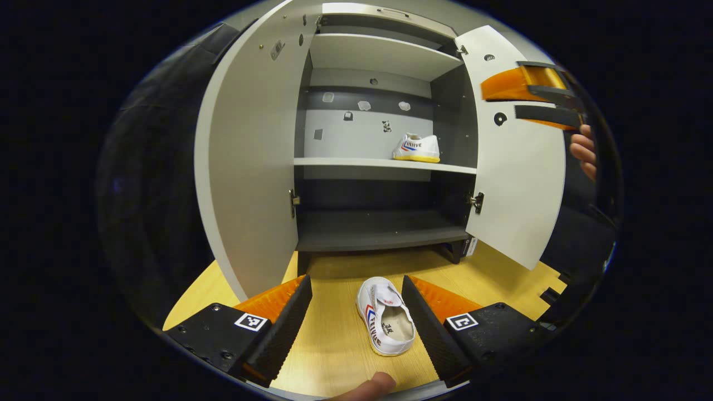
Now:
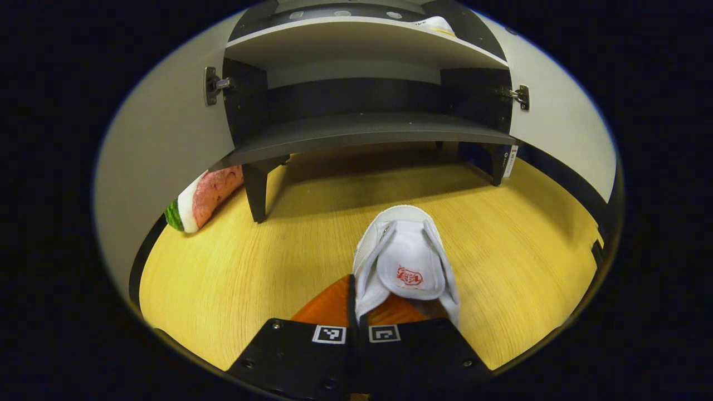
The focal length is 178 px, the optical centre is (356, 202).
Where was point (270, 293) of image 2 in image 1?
[311, 317]
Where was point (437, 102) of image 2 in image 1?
[424, 198]
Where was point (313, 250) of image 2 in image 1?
[335, 298]
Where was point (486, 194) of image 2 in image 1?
[445, 270]
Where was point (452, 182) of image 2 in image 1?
[422, 263]
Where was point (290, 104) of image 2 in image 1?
[320, 196]
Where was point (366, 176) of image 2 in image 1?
[366, 257]
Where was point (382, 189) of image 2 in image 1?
[376, 266]
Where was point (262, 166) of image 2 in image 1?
[308, 248]
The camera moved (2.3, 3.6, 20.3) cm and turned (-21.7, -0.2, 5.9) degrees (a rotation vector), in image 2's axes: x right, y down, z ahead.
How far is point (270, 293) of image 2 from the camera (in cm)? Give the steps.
In image 1: (311, 317)
Lens distortion: too large to triangulate
Estimated depth ≈ 14.9 cm
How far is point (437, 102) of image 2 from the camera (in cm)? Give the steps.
In image 1: (424, 198)
Lens distortion: too large to triangulate
Estimated depth ≈ 37.9 cm
